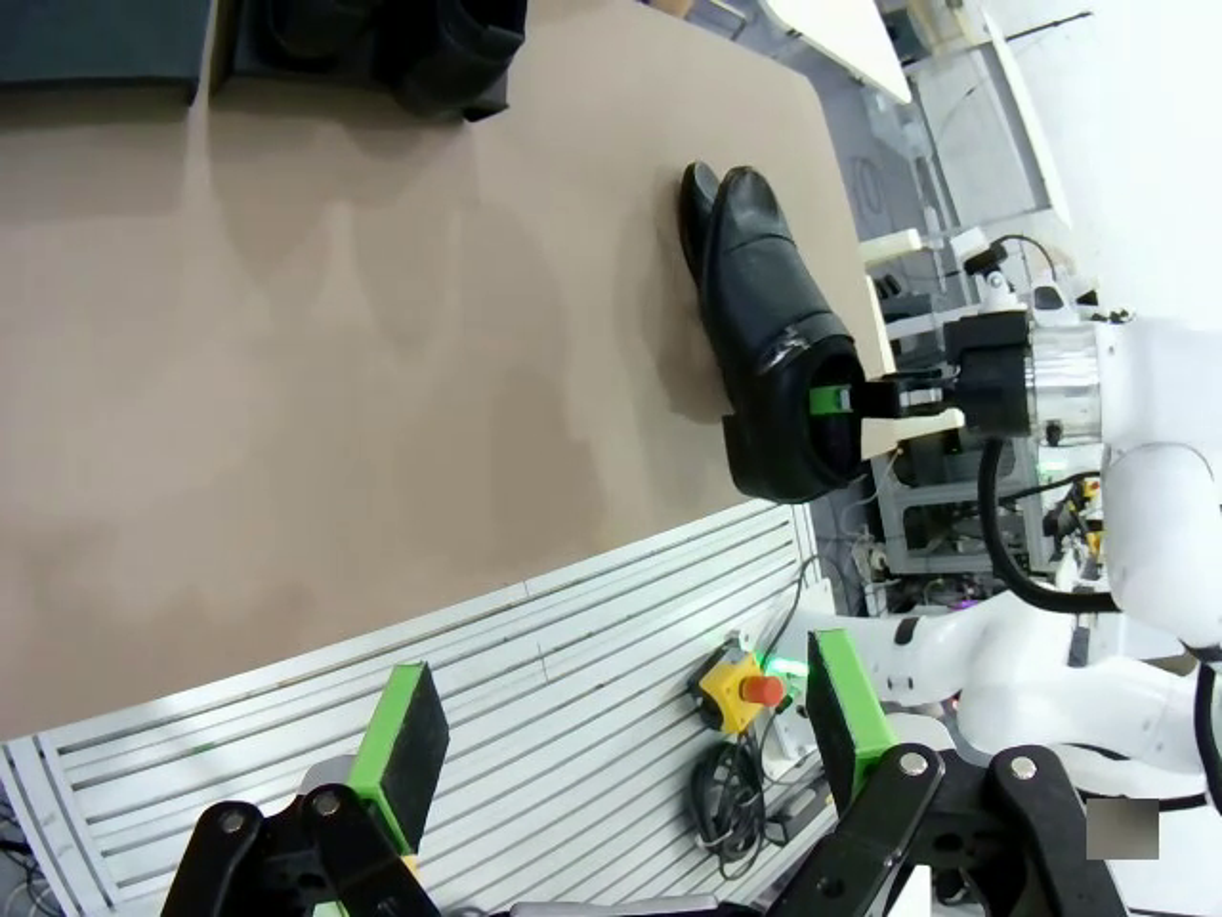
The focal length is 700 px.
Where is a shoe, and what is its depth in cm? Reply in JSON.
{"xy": [778, 339], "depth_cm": 48.2}
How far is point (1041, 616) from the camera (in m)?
0.710
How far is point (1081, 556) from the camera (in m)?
2.323
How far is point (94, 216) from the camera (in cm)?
32.5
